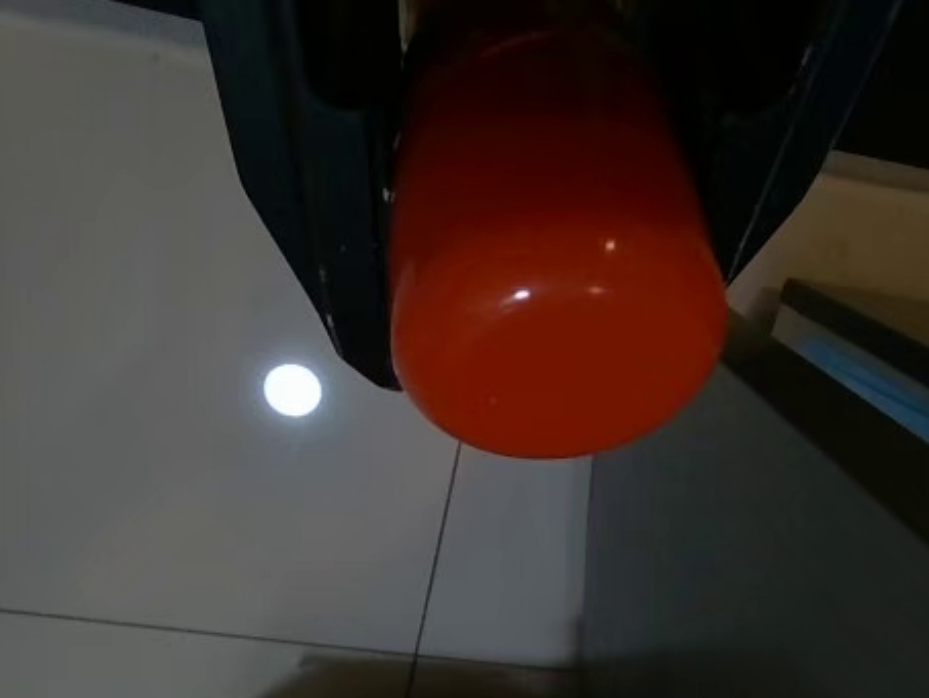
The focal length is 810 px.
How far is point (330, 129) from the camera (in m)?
0.065
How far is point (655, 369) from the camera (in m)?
0.065
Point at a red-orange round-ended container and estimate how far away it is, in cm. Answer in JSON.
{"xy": [559, 291], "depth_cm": 5.9}
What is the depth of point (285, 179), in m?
0.069
